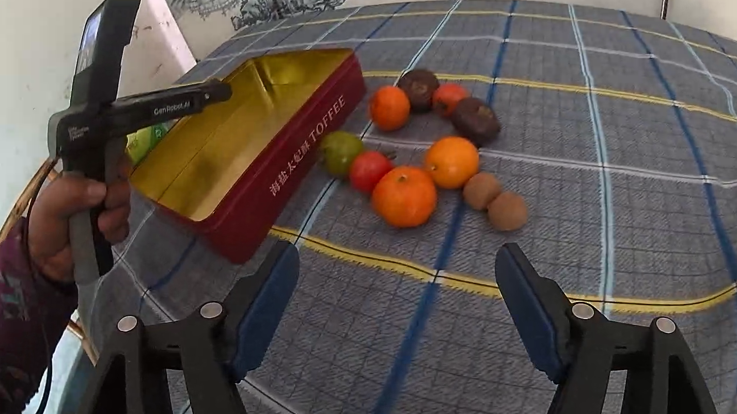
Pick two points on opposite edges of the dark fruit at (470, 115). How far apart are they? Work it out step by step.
Actual span ≈ 4.0 cm
Edges: (457, 102), (494, 139)
Apparent span = sqrt((494 - 457)^2 + (139 - 102)^2) = 52 px
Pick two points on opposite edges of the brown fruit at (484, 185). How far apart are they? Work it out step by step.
Actual span ≈ 2.4 cm
Edges: (467, 204), (494, 176)
Apparent span = sqrt((494 - 467)^2 + (204 - 176)^2) = 39 px
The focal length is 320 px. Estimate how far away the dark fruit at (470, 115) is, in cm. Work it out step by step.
Distance = focal length * actual span / apparent span = 320 * 4.0 / 52 = 24.6 cm
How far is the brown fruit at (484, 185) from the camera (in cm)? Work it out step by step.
Distance = focal length * actual span / apparent span = 320 * 2.4 / 39 = 19.7 cm
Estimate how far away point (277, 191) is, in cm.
23.3
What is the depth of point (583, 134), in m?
0.235
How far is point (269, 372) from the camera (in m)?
0.146
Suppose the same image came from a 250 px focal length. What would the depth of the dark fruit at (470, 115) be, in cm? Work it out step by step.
Distance = focal length * actual span / apparent span = 250 * 4.0 / 52 = 19.2 cm
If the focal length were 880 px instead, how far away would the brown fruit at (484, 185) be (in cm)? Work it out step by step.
Distance = focal length * actual span / apparent span = 880 * 2.4 / 39 = 54.2 cm
